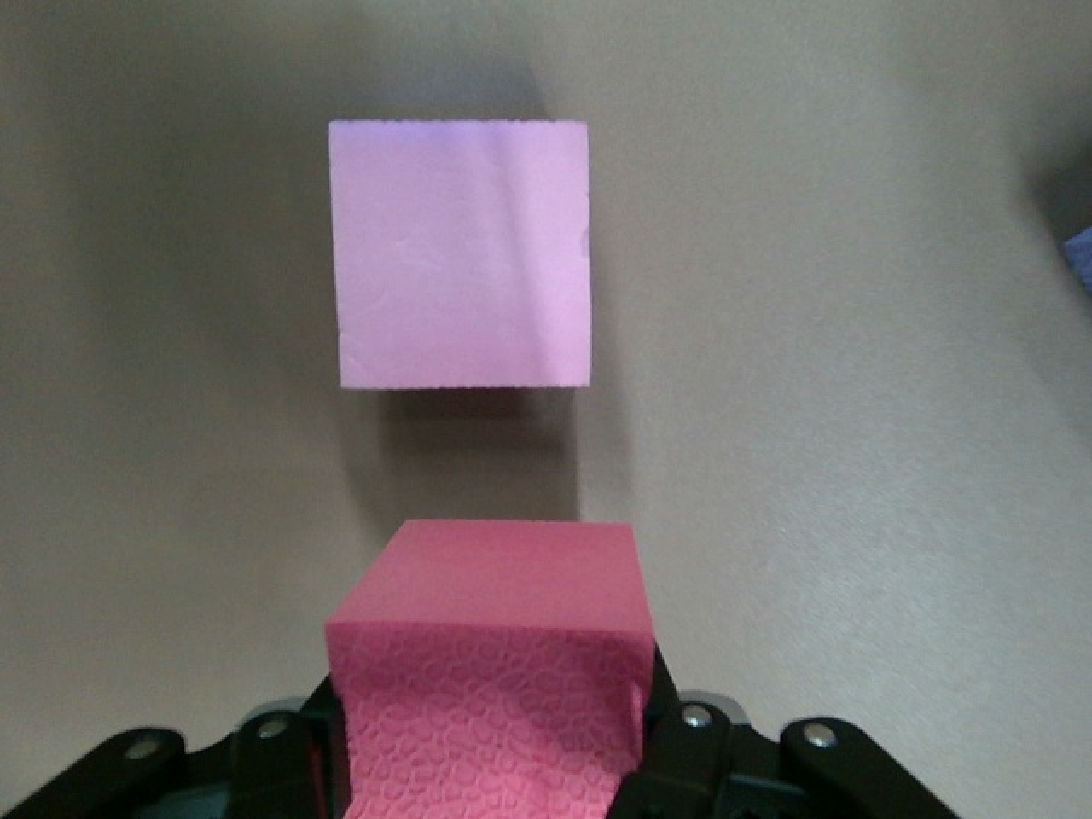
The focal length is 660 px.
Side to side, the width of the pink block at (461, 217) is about 6.0 centimeters.
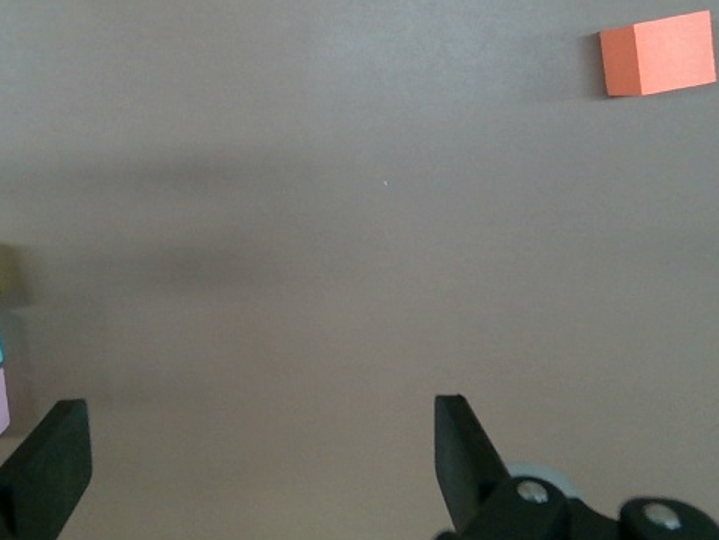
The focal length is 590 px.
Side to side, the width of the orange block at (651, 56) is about 5.6 centimeters.
